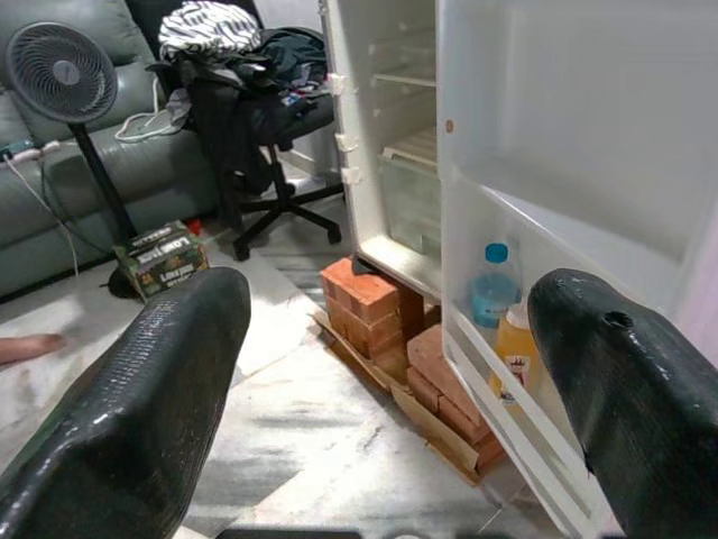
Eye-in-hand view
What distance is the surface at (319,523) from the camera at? about 0.816 meters
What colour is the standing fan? The standing fan is black.
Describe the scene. A fridge stands with its door open in a room with a marble floor, and there are reddish bricks beneath it. Two bottles sit in the door. Behind it are an office chair piled with clothes, a standing fan and a sofa.
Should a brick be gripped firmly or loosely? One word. Firmly
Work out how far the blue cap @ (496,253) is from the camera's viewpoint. about 0.578 meters
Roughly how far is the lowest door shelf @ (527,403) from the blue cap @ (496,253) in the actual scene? about 0.184 meters
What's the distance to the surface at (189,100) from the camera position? about 1.286 meters
